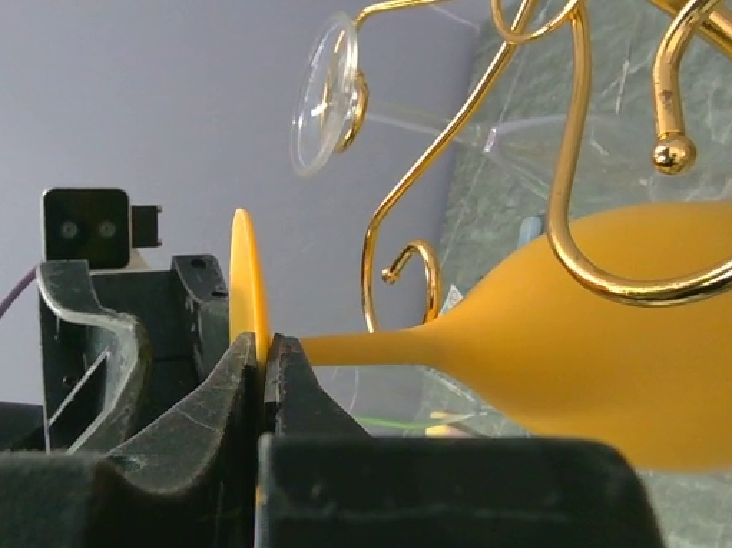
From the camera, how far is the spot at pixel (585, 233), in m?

The spot at pixel (585, 233) sits about 0.182 m away.

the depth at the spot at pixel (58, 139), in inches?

It's about 27.0 in away.

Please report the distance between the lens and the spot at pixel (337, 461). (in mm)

Depth: 34 mm.

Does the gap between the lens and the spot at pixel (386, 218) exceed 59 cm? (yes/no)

yes

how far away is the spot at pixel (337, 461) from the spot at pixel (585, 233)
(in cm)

Around 16.2 cm.

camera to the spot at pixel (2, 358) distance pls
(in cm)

Around 67.3 cm.

